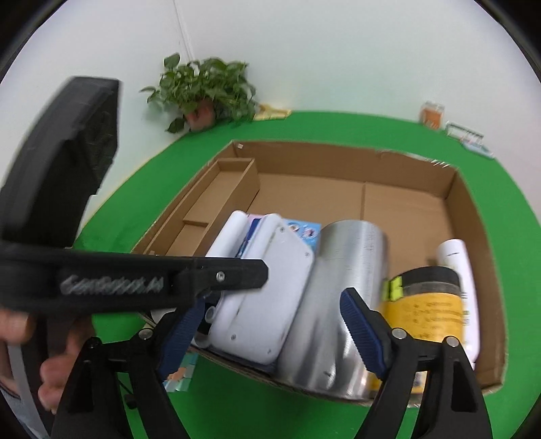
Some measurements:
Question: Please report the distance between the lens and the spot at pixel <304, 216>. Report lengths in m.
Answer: 0.31 m.

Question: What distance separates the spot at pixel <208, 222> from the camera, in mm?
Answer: 268 mm.

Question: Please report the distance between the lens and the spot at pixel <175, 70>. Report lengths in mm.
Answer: 576 mm.

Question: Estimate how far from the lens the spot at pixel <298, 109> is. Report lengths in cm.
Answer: 76 cm.

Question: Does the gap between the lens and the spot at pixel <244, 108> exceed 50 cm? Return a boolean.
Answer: True

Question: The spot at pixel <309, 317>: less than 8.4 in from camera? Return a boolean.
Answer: True

